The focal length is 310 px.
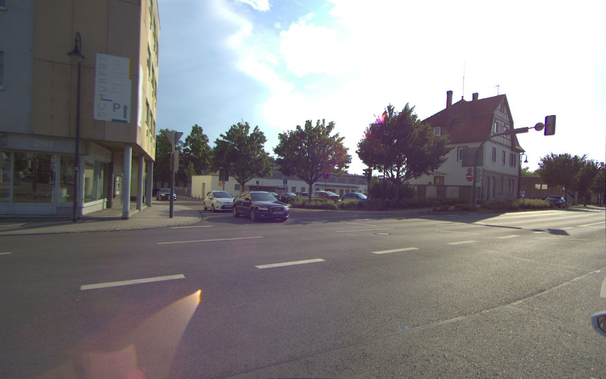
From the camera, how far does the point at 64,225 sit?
1085 cm

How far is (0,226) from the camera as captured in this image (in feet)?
33.3

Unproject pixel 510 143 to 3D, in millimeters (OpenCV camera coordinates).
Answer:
(24524, -5502, 37092)

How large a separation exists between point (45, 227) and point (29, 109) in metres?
4.37

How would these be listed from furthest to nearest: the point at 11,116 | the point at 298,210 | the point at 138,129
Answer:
the point at 298,210, the point at 138,129, the point at 11,116

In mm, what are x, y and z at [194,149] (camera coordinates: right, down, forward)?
(-25992, -9586, 72975)

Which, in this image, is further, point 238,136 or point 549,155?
point 549,155

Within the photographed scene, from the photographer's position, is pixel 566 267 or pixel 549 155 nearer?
pixel 566 267

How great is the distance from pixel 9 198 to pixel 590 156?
6780 centimetres

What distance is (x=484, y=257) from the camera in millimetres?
7061

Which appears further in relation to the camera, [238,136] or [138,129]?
[238,136]

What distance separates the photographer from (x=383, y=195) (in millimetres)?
29834

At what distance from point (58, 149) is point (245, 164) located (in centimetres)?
2583

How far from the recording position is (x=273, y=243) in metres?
8.25

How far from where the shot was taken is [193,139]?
7418 centimetres

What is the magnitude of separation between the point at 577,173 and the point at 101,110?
209 ft

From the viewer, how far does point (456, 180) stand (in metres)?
34.3

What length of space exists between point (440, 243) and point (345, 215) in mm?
9013

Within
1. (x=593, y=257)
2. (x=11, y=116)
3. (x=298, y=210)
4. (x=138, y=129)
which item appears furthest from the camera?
(x=298, y=210)

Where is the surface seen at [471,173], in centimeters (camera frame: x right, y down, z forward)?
(1415, -151, 2654)

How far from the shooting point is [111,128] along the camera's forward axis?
12.4 meters

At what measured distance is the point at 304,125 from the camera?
26.9 metres

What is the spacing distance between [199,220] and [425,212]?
15085 mm
